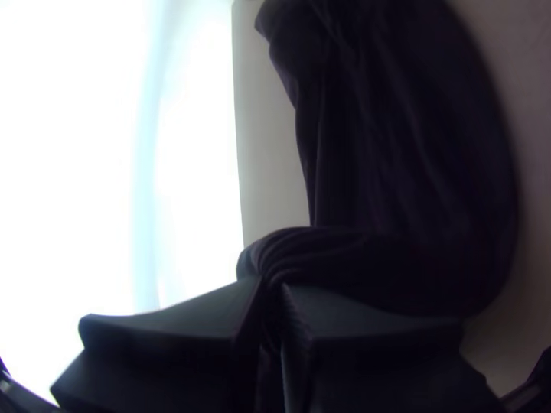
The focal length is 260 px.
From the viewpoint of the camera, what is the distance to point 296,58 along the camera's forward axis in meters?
0.251

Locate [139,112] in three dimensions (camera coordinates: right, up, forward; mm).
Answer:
(-301, 213, 507)

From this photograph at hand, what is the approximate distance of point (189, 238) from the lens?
517 mm

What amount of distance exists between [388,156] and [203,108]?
1.731 ft

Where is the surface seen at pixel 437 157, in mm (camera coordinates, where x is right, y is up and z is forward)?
(110, 34, 153)

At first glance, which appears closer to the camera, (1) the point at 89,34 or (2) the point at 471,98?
(2) the point at 471,98

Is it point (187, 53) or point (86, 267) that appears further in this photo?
point (187, 53)

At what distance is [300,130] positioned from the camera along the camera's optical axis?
264 millimetres

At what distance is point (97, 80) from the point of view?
0.455m

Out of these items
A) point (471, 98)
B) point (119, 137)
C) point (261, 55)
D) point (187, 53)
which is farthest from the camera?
point (187, 53)

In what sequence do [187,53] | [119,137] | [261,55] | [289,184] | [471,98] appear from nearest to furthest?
1. [471,98]
2. [289,184]
3. [261,55]
4. [119,137]
5. [187,53]

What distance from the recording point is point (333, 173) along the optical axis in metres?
0.229

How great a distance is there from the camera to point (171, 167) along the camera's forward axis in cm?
52.9

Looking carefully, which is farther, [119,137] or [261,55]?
[119,137]

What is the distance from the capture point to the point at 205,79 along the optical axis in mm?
618

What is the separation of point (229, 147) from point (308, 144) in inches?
9.21

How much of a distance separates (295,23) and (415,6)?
0.141 m

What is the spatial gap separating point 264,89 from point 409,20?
241mm

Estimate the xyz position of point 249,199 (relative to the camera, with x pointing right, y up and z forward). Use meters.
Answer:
(-0.039, 0.010, 0.391)

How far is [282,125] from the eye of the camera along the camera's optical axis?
1.053 feet

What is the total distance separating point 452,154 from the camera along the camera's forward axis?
0.145m

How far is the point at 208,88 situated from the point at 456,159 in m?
0.620

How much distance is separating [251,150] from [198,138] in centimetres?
24.3
